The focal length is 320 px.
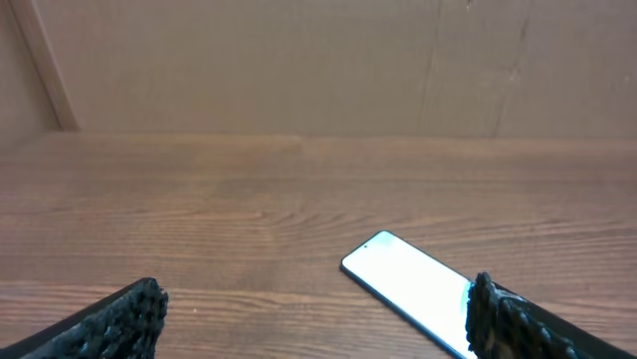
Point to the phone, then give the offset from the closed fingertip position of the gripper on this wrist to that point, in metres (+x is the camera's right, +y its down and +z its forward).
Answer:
(410,290), offset (0.084, 0.067, 0.199)

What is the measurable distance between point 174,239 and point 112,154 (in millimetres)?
291

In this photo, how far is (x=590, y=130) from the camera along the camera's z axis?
1.970 feet

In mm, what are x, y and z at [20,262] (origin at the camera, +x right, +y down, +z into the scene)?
(-314, 86, 336)

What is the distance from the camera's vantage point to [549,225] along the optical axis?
38.5 cm

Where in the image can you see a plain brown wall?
(298, 60)

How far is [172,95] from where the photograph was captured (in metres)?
0.595

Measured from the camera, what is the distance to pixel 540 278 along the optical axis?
0.316 metres

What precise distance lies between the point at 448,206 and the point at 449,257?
9.6cm

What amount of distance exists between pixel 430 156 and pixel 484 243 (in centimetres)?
21.5

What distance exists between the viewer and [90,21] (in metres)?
0.540

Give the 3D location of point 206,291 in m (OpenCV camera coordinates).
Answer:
(-0.106, 0.105, 0.304)

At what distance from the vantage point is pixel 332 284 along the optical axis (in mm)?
311

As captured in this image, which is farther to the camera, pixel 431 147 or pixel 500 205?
pixel 431 147

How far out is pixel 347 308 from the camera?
288mm

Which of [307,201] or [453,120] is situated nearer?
[307,201]

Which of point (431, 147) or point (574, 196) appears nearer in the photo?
point (574, 196)

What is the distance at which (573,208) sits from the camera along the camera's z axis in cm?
41.2

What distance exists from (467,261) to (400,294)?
9.6 centimetres
